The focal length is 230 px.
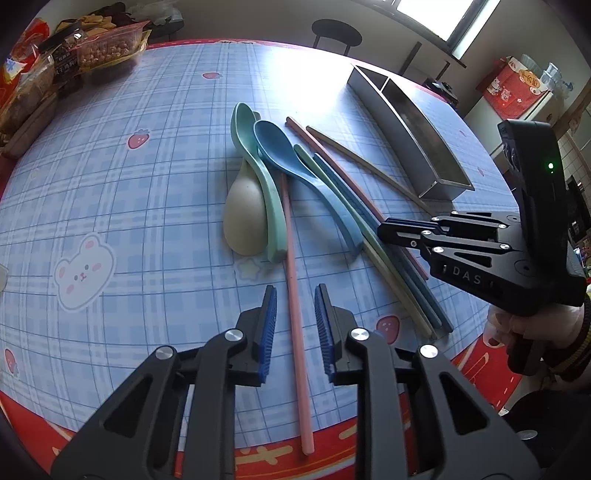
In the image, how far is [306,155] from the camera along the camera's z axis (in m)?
0.202

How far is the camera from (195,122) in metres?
0.204

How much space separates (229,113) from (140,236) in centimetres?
16.6

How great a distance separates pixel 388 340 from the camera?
158 mm

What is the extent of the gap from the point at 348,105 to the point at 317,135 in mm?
122

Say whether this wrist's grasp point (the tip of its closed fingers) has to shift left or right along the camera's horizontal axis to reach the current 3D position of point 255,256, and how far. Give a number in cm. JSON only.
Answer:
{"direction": "left", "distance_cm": 2.9}

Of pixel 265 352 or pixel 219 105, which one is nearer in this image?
pixel 265 352

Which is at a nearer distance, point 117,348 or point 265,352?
point 265,352

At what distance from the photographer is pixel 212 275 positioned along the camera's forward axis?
146 millimetres

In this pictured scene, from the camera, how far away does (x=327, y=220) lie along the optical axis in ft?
0.628

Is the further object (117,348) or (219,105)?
(219,105)

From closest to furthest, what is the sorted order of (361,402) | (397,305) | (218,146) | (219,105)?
(361,402) < (397,305) < (218,146) < (219,105)

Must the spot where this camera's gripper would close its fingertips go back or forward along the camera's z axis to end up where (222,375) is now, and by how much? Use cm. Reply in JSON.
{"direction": "back", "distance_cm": 7.5}

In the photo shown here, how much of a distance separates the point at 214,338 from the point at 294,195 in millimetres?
145

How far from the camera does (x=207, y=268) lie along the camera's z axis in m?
0.147

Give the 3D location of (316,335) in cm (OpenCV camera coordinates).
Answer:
(1.4, 6.9, 14.7)

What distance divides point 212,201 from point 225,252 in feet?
0.144

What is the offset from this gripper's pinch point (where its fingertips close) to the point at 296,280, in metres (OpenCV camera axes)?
(0.001, -0.004, 0.027)

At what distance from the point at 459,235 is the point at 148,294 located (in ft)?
0.805

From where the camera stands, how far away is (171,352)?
0.061m

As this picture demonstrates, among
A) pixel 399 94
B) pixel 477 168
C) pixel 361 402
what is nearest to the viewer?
pixel 361 402

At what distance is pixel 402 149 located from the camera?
256mm

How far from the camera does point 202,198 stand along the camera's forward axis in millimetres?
169

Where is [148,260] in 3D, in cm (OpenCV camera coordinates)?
(-10.4, 1.7, 13.6)

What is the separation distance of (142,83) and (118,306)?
308 millimetres

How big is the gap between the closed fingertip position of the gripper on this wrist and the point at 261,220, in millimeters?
57

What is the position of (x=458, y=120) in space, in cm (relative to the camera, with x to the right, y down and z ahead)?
(51.3, -36.8, 51.0)
